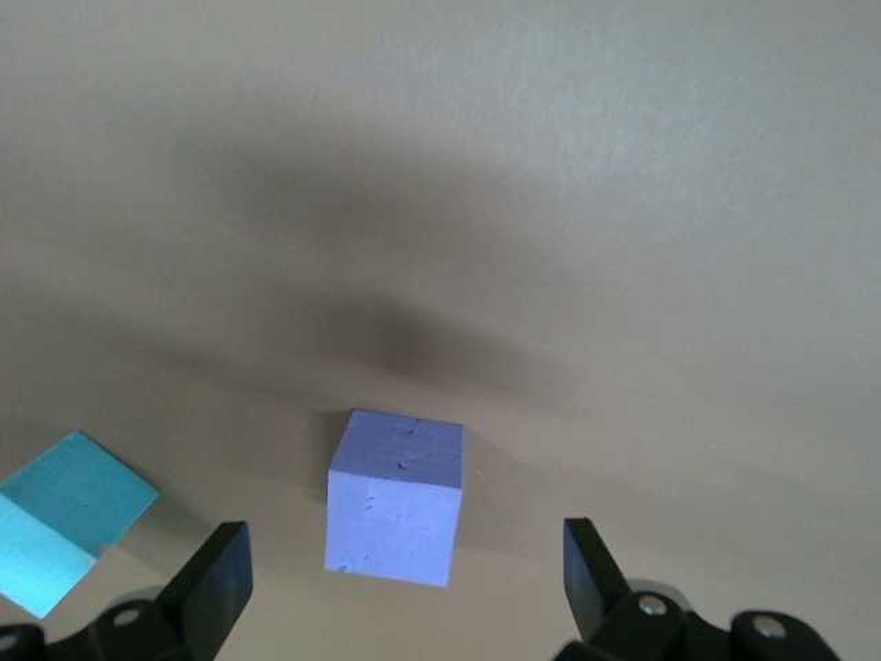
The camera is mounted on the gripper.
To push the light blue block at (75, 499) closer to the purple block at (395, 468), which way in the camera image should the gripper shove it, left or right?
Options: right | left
right
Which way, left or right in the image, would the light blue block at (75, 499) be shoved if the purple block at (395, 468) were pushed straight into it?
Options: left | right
left
